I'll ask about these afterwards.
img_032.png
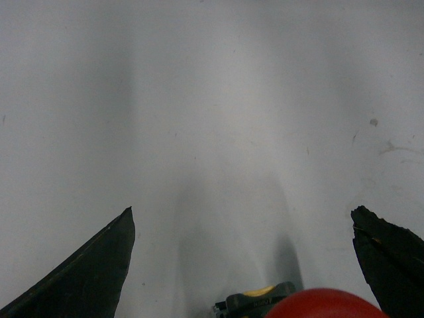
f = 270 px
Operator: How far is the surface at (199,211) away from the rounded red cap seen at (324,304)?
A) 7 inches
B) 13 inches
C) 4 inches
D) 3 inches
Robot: D
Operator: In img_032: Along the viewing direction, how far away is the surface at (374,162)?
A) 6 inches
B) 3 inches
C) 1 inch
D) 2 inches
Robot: A
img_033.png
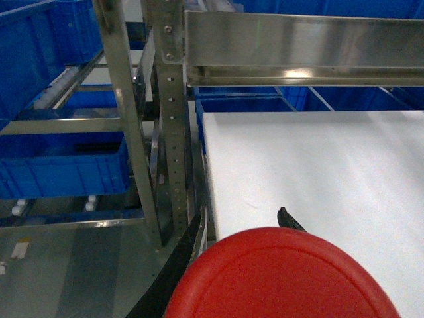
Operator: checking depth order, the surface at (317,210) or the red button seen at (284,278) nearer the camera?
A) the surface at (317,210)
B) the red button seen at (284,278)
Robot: B
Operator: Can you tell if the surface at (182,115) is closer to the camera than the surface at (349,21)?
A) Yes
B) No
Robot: B
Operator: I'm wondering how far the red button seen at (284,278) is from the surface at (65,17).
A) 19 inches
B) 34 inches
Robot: B
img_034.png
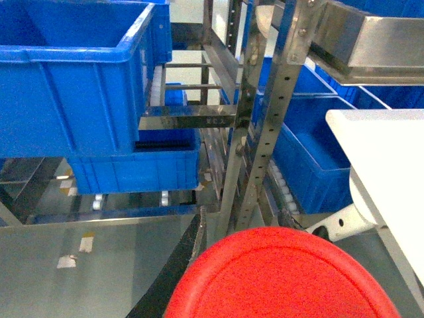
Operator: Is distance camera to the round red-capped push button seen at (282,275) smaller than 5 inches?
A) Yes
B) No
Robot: A
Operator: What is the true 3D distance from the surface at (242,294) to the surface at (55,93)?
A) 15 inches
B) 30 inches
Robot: A
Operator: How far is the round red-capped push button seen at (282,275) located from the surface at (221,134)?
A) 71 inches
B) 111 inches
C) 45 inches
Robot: C
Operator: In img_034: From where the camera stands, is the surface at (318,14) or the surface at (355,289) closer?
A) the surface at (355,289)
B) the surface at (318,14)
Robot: A
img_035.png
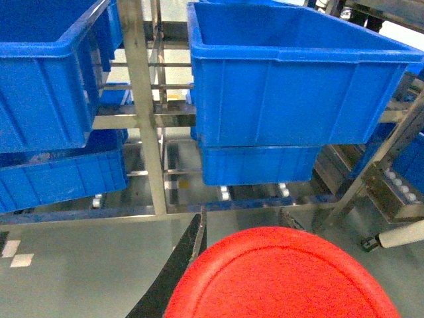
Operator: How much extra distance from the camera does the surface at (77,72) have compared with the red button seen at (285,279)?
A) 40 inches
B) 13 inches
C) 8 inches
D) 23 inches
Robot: B
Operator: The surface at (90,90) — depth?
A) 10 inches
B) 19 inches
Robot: B
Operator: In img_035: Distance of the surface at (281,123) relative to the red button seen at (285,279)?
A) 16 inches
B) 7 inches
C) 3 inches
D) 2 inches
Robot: A
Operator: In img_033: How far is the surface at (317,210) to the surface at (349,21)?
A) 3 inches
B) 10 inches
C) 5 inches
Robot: B
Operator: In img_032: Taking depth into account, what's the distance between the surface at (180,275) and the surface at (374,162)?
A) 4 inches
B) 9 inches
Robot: A
